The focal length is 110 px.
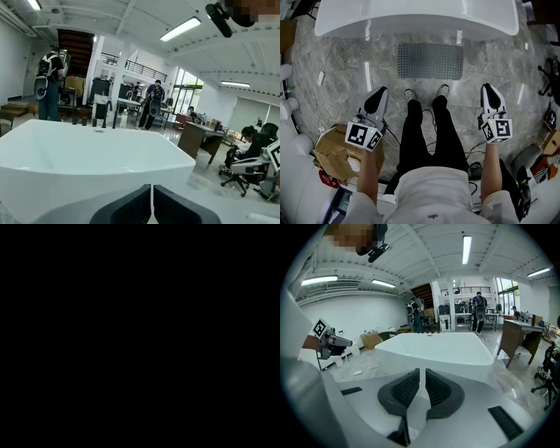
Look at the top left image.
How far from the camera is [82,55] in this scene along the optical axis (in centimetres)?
346.3

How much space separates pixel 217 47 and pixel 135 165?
10.732ft

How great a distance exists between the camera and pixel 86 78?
3.03m

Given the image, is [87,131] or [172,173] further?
[87,131]

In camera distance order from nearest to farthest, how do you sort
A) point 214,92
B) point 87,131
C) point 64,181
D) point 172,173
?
point 64,181 → point 172,173 → point 87,131 → point 214,92

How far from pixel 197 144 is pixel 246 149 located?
2.700 feet

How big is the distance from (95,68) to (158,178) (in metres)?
4.42

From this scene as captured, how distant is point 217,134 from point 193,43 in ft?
7.96

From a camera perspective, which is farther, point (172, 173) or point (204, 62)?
point (204, 62)

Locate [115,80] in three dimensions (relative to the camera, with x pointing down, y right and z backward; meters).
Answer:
(-0.935, -0.702, -3.098)

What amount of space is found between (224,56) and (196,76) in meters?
1.82

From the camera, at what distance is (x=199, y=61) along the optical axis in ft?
11.00

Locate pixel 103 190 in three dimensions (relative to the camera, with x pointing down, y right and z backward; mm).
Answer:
(404, -208, -455)

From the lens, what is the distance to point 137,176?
0.52 meters

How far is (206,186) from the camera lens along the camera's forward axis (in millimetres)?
1122

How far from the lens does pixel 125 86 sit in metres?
3.46

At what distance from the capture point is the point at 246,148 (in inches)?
42.63

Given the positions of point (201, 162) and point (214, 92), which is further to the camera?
point (214, 92)

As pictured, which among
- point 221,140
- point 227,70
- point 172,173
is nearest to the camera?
point 172,173

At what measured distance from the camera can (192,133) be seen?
161.5 cm

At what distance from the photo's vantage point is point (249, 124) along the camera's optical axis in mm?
3484

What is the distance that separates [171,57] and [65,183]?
156.70 inches

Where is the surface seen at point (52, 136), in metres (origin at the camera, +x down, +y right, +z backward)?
(0.153, -0.646, -0.655)
